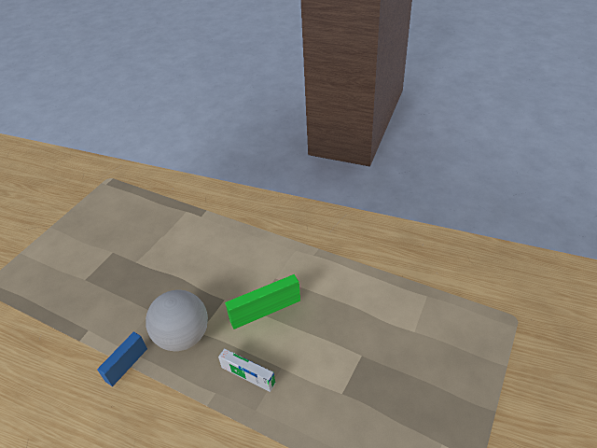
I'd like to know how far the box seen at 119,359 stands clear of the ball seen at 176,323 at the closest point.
about 0.008m
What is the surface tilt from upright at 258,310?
about 0°
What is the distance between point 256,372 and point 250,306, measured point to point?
about 0.080m
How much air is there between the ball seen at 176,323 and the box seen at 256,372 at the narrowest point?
about 0.030m
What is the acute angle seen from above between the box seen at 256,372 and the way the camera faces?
about 59°
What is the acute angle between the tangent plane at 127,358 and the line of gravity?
about 1°
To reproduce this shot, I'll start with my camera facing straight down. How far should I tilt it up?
about 45°
